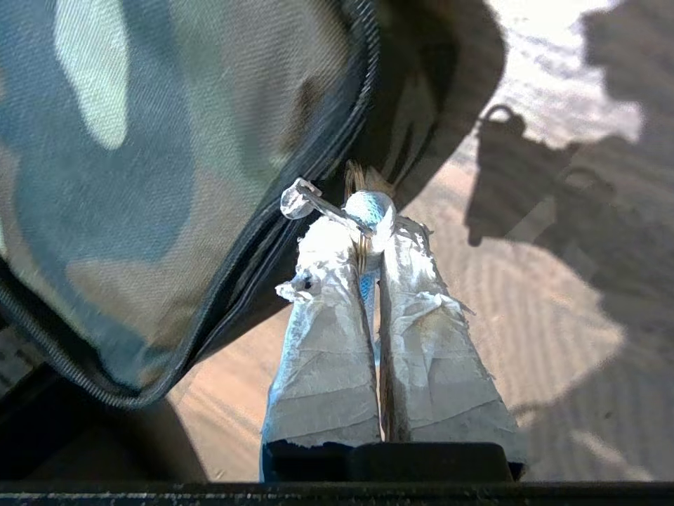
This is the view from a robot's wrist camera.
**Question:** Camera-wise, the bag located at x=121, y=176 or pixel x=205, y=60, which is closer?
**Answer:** Pixel x=205, y=60.

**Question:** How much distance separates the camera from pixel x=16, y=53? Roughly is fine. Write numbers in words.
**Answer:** One hundred sixty-one millimetres.

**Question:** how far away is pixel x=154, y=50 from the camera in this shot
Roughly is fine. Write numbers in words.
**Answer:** One hundred thirty-eight millimetres.

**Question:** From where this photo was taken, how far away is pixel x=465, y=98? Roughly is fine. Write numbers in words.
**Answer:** Two hundred eighty millimetres.

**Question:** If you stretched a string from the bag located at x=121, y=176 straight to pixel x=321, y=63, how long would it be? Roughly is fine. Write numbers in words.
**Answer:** Ninety millimetres.

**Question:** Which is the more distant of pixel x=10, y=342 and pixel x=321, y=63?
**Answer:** Pixel x=10, y=342.

